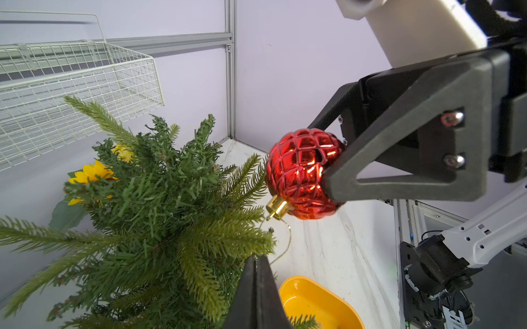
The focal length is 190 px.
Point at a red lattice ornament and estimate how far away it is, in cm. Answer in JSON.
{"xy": [306, 150], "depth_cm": 11.4}
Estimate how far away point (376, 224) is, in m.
0.585
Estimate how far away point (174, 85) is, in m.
0.573
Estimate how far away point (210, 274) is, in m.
0.142
